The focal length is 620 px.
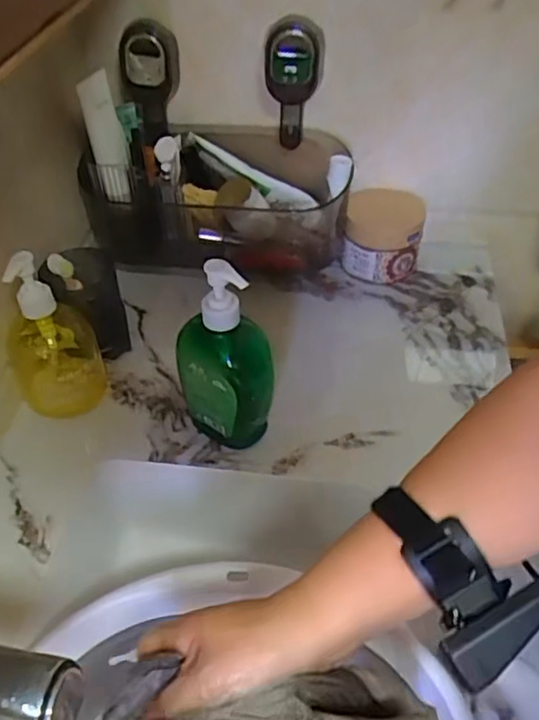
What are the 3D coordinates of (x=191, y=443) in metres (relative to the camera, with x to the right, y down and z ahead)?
(-0.076, 0.081, 0.592)

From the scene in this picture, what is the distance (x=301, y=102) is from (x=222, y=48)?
108 mm

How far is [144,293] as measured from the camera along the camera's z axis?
75.3 cm

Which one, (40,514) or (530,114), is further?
(530,114)

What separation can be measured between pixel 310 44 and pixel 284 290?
0.26 metres

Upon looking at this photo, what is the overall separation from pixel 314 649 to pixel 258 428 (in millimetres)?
265

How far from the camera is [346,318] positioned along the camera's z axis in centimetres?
72.6

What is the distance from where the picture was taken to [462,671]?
32.4 cm

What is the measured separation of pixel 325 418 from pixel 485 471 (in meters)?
0.29

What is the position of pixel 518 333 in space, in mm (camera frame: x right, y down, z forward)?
(348, -36, 883)

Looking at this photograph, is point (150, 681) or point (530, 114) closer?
point (150, 681)

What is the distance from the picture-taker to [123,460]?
0.57m

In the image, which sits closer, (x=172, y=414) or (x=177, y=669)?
(x=177, y=669)

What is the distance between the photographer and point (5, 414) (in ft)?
1.94

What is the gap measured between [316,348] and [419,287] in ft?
0.54

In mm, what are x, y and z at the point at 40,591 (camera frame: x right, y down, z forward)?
(-186, 187, 489)

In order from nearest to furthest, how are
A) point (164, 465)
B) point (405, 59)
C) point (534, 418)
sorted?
point (534, 418) → point (164, 465) → point (405, 59)

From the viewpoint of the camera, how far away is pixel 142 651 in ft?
1.22

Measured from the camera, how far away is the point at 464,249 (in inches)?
31.51

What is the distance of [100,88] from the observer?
25.69 inches

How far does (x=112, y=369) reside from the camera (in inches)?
25.78

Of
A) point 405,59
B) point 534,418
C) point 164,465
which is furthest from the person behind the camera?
point 405,59

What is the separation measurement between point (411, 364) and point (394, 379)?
0.03 metres
